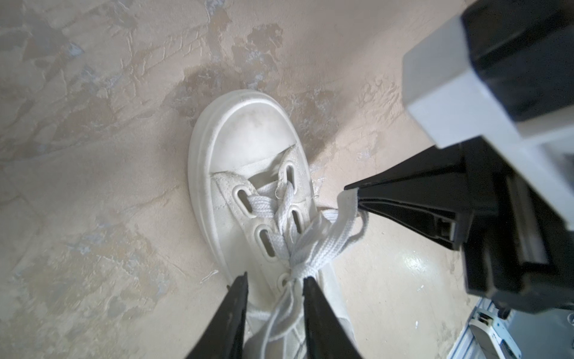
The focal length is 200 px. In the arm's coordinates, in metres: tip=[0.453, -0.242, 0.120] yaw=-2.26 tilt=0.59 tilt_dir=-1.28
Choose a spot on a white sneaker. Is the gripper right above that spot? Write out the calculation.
White sneaker: pixel (266, 231)
Going straight down, the gripper lands at: (250, 255)
Error right in the picture ≈ 0.010 m
Error up in the picture ≈ 0.015 m
Picture right, in the arm's axes = (cos(yaw), sin(yaw)) = (cos(-2.26), sin(-2.26)) = (-0.636, -0.772)
Picture up, in the arm's axes = (-sin(yaw), cos(yaw)) = (0.772, -0.636)
Move = error right · picture right + error up · picture up = 0.010 · (-0.636, -0.772) + 0.015 · (0.772, -0.636) = (0.005, -0.017) m
New position = tip + move = (0.453, -0.242) + (0.005, -0.017) = (0.458, -0.259) m
Length of the move = √(0.005² + (-0.017)²) = 0.018 m
Lined up (within 0.02 m)? 0.018 < 0.02, so yes
